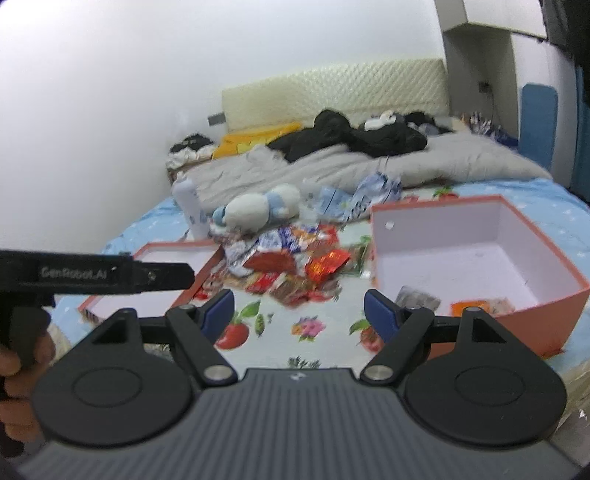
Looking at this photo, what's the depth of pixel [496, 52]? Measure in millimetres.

1311 millimetres

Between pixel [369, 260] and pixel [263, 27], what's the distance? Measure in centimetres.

212.6 centimetres

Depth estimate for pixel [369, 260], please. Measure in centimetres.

56.9 centimetres

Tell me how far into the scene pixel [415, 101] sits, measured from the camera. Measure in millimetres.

1801 millimetres

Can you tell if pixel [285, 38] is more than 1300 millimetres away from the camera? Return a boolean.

True

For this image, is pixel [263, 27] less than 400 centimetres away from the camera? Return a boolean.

True

